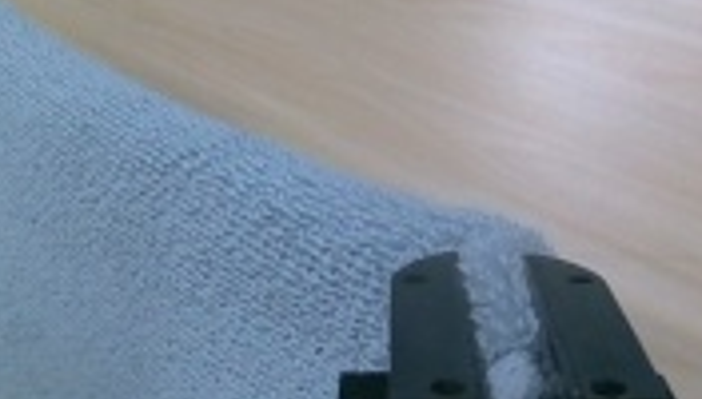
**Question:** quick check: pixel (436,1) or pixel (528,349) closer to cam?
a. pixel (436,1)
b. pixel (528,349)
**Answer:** b

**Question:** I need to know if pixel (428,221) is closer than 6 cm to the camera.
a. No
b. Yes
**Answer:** a

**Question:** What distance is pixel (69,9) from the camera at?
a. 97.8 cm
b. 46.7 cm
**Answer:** b

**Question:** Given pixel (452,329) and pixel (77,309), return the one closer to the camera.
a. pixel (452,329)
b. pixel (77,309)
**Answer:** a

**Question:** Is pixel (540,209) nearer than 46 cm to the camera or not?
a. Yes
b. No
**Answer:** a

